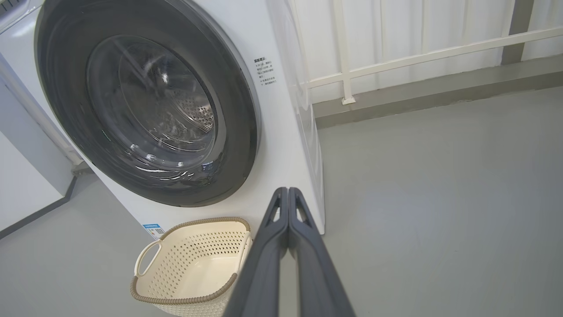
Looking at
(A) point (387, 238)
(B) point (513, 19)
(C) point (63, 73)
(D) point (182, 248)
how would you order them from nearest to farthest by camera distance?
(C) point (63, 73) < (A) point (387, 238) < (D) point (182, 248) < (B) point (513, 19)

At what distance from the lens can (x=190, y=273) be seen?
1.994 ft

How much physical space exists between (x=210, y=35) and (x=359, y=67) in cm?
97.0

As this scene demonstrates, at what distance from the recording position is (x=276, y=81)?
0.37 m

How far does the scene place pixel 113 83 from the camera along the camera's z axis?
1.465 ft

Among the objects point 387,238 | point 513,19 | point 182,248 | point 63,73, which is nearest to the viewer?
point 63,73

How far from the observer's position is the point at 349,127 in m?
1.10

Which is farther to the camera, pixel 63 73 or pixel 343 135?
pixel 343 135

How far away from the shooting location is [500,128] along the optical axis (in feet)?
2.50

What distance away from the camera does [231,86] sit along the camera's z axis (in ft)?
1.13

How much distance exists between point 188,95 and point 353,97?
98.8cm

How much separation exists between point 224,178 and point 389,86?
110.2 cm

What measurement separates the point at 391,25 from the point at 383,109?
38.5 cm

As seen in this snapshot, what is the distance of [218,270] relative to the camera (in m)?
0.59

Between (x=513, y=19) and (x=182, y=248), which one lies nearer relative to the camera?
(x=182, y=248)

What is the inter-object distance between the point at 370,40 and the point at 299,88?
762 mm

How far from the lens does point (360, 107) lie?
1.08 meters

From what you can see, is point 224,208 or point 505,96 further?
point 505,96

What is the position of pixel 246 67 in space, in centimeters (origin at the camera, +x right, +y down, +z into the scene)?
(-5.9, -15.5, 36.4)

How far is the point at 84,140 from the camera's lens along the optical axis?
0.46m

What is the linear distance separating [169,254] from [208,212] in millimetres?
161

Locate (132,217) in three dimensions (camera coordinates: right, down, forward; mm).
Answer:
(-660, 261, 927)

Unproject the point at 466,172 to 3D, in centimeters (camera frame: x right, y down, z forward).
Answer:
(56.2, 4.2, 63.5)
